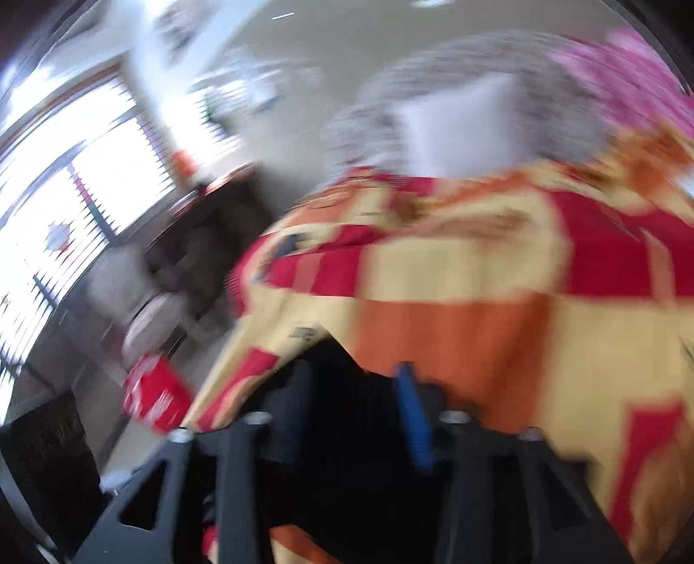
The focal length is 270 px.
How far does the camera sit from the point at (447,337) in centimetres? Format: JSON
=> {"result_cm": 24.1}
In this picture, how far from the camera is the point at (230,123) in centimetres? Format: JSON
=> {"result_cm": 146.4}
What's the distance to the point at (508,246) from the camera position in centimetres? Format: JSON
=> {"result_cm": 23.3}
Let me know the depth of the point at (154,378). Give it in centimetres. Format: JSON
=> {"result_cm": 107.1}
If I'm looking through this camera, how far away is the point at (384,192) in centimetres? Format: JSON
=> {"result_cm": 71.6}
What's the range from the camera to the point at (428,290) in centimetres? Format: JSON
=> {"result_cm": 27.8}
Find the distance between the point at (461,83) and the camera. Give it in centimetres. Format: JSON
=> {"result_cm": 57.9}
